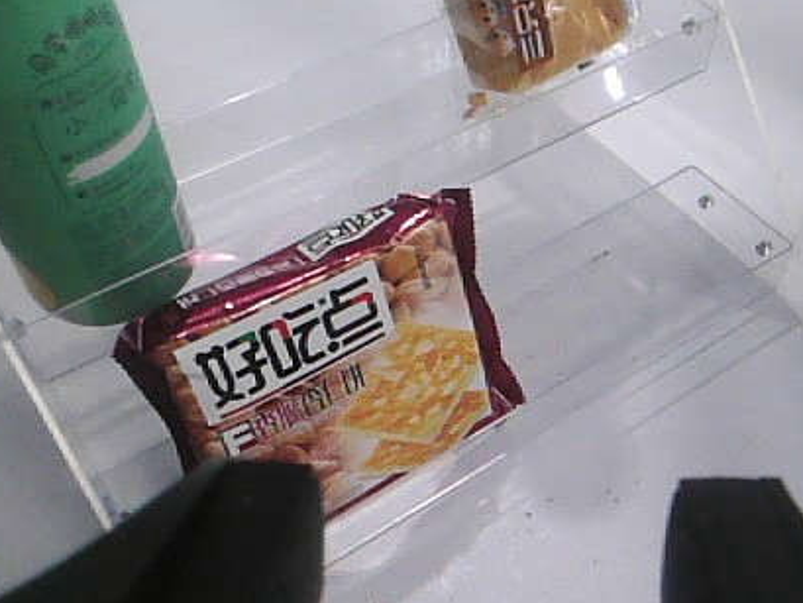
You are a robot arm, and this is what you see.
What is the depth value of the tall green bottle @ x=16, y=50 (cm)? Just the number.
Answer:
28.5
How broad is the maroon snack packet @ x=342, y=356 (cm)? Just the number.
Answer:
13.5
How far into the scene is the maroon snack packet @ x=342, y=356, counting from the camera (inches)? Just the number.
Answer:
14.7
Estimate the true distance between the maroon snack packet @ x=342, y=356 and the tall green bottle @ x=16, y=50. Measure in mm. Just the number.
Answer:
152
